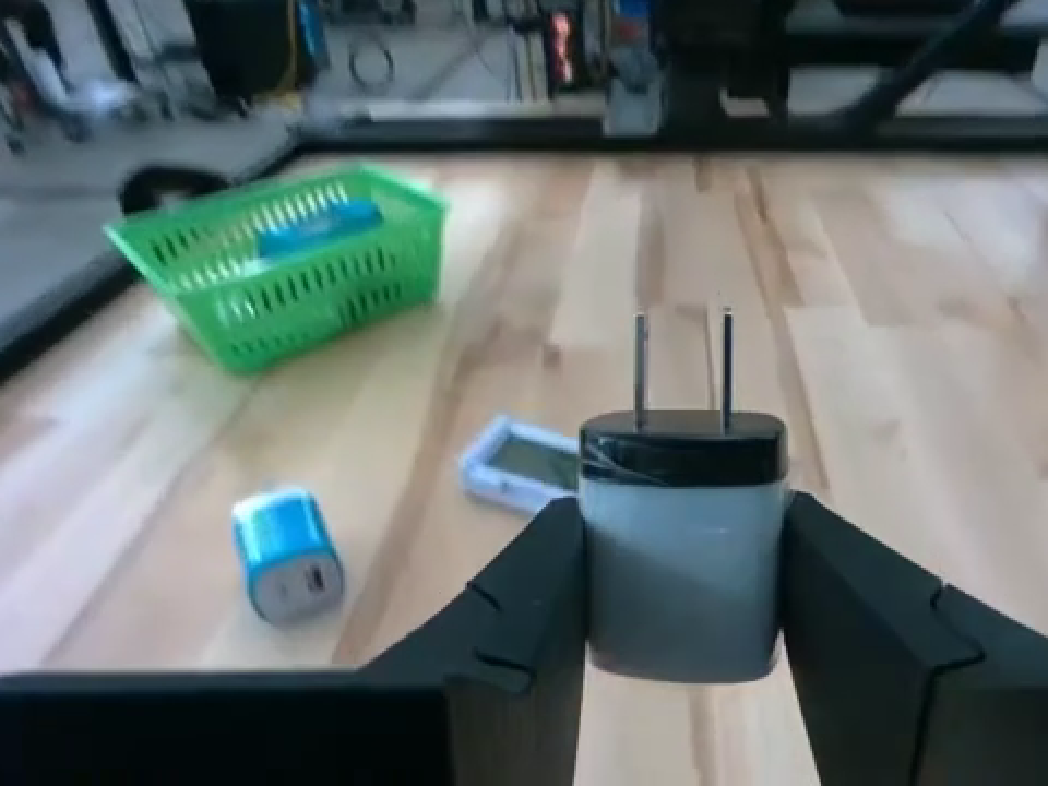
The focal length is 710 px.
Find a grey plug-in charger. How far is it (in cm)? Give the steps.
Pixel: (682, 573)
Opposite edges: (579, 496), (787, 496)
Size in the image = 787 - 579 = 208 px
Actual size: about 2.6 cm
Depth = focal length * actual size / size in the image = 710 * 2.6 / 208 = 8.9 cm
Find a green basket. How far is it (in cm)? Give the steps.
Pixel: (291, 263)
Opposite edges: (162, 301), (443, 227)
Size in the image = sqrt((443 - 162)^2 + (301 - 227)^2) = 291 px
Actual size: about 14.2 cm
Depth = focal length * actual size / size in the image = 710 * 14.2 / 291 = 34.6 cm
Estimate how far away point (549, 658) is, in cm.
6.8
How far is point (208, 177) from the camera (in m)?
0.524
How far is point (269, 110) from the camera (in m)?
3.904
